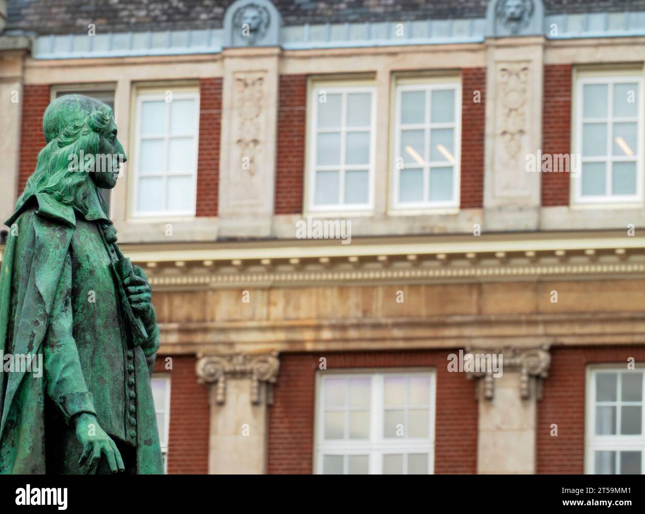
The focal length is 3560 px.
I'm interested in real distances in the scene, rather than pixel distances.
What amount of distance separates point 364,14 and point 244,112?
2455 millimetres

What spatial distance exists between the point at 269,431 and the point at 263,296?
1971mm

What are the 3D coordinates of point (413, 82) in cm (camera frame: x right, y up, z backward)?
(129, 247, -5033)

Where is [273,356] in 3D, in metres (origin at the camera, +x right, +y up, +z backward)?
(-0.67, -1.39, -49.50)

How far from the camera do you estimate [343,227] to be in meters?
49.7

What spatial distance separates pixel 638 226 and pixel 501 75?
3017 mm

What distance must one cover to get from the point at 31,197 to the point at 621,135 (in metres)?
35.1

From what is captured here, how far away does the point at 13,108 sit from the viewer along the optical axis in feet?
171

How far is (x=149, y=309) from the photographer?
14720 mm

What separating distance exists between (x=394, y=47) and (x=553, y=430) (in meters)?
6.19

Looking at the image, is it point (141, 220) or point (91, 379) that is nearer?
point (91, 379)

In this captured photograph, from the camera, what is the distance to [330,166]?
50614 mm

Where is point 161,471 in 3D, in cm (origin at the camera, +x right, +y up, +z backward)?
(-65, -87, -1447)

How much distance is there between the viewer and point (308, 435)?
162ft

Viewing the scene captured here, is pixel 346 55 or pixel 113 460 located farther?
pixel 346 55

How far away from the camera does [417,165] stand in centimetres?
4998

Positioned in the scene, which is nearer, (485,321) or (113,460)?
(113,460)

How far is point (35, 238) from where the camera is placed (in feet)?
46.6

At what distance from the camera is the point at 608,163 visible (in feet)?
161

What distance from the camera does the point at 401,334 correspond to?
161ft

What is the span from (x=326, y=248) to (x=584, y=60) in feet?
14.5
